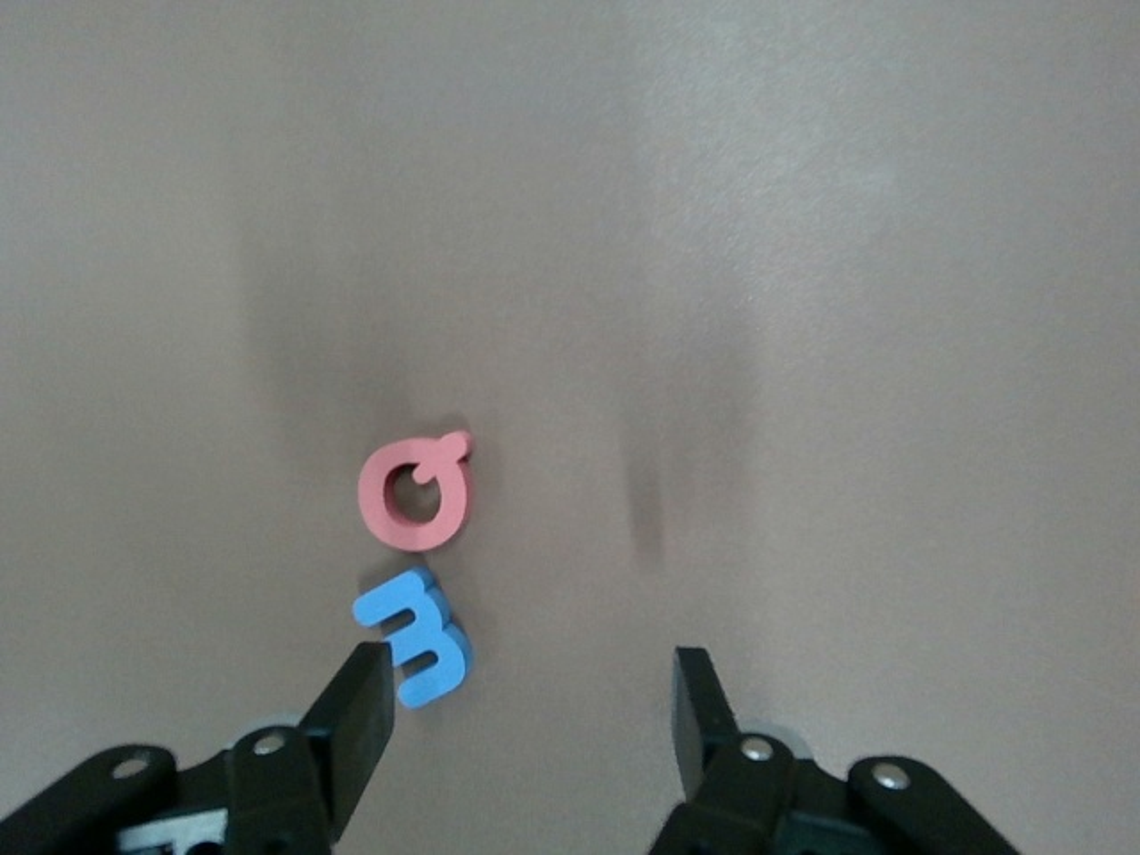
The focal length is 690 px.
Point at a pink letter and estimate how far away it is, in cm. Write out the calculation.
Pixel: (437, 458)
Endpoints: (415, 439), (415, 551)
Size in pixels = 551 − 439 = 112 px
Physical size ≈ 3.2 cm
Distance = focal length × physical size ÷ size in pixels = 690 × 3.2 ÷ 112 = 19.7 cm
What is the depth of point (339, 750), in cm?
12.2
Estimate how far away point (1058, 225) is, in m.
0.180
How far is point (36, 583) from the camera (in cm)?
22.4
